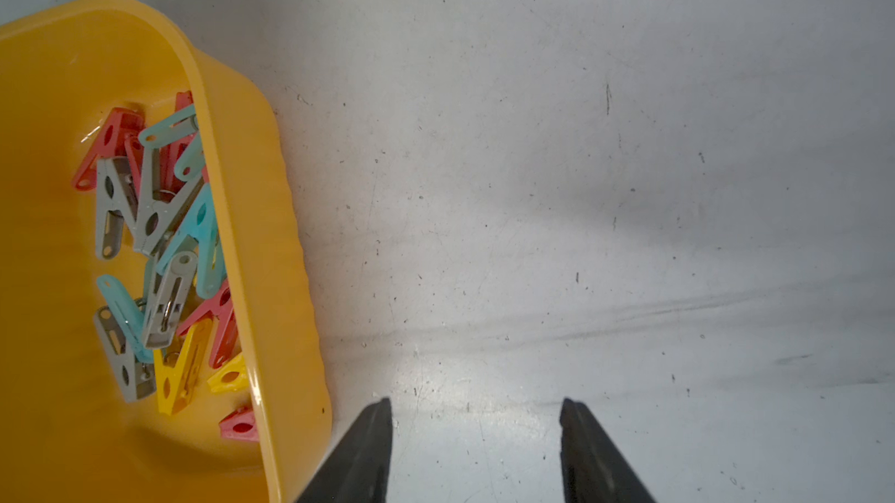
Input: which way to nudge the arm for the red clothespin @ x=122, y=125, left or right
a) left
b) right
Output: a
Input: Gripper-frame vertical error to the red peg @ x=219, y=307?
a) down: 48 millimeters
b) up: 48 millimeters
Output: a
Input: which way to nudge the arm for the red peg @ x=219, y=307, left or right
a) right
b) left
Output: b
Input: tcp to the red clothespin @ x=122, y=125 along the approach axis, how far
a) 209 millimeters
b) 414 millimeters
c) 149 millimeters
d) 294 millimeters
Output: c
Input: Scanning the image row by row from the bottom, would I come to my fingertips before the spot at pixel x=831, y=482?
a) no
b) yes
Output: a
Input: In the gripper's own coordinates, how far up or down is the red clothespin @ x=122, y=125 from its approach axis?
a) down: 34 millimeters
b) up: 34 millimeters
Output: b
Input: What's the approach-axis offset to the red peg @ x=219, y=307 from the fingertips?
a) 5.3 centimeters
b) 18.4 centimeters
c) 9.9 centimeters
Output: c
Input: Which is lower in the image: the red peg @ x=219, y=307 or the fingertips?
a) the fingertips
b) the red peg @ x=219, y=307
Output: a
